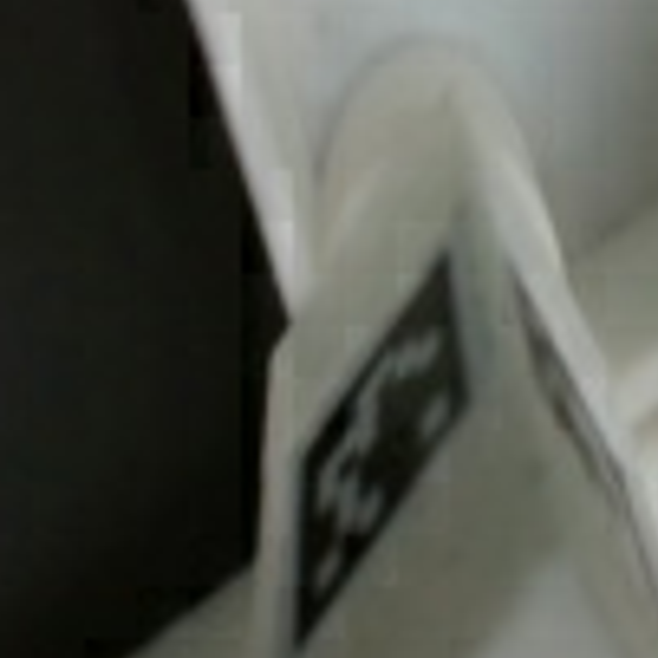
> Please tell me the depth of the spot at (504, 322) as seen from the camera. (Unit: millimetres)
89 mm
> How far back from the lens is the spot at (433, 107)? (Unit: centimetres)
13.3 cm
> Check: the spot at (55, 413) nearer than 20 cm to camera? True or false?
True
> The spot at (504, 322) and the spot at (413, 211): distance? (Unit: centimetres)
2.8 cm
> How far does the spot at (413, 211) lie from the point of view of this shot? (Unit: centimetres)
11.5 cm
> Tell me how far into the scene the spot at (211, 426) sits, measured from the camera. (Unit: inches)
6.4 in
